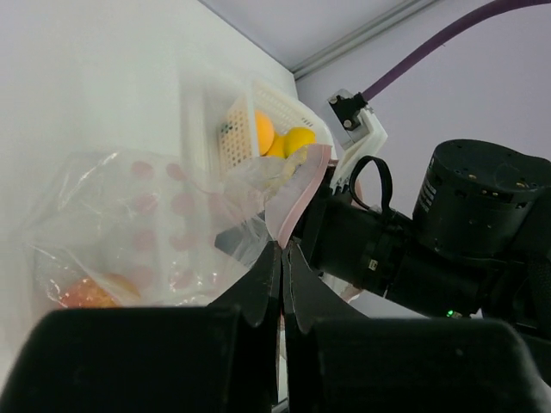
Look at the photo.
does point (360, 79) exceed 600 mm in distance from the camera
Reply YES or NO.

YES

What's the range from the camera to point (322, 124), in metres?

About 0.662 m

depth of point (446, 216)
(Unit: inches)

About 7.0 in

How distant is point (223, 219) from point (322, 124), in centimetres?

About 29.1 cm

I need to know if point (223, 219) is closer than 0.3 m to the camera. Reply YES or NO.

NO

